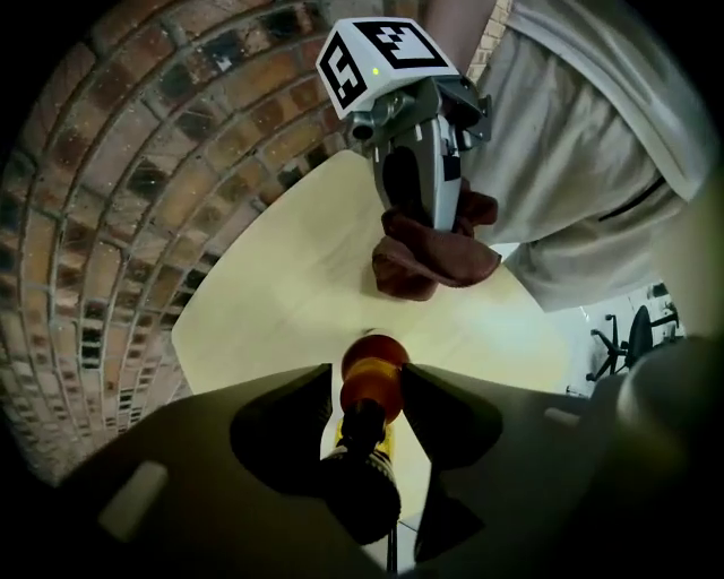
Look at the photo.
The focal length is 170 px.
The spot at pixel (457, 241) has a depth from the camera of 12 centimetres.
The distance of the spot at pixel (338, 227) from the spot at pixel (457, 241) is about 20 centimetres.
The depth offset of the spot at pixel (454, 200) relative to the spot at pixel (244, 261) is -16 centimetres.
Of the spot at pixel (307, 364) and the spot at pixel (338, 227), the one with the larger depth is the spot at pixel (338, 227).
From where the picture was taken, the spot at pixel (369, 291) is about 24 centimetres away.
